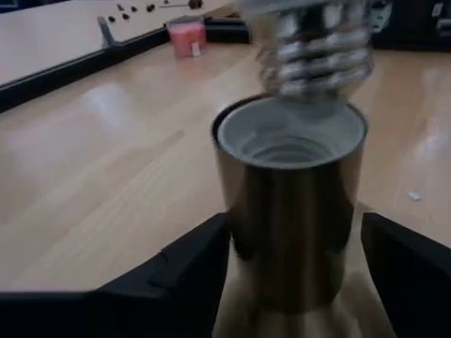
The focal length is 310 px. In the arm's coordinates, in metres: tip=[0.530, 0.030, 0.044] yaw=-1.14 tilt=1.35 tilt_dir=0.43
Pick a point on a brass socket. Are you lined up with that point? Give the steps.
Brass socket: at (288, 217)
Where the gripper would land if lowered straight down: (293, 280)
Offset right in the picture ≈ -0.004 m
Offset up in the picture ≈ -0.022 m, ignoring height (the point only appears above the landing spot because of the viewpoint)
Picture right, in the arm's axes = (cos(yaw), sin(yaw)) = (cos(-1.14), sin(-1.14)) = (0.418, -0.909)
Picture up, in the arm's axes = (-sin(yaw), cos(yaw)) = (0.909, 0.418)
Move = offset right × picture right + offset up × picture up = -0.004 × (0.418, -0.909) + (-0.022) × (0.909, 0.418) = (-0.022, -0.006) m
Goal = tip + move = (0.530, 0.030) + (-0.022, -0.006) = (0.508, 0.024) m
Length of the move = √((-0.022)² + (-0.006)²) = 0.023 m
Lined up (within 0.02 m)? 0.023 ≥ 0.02, so no
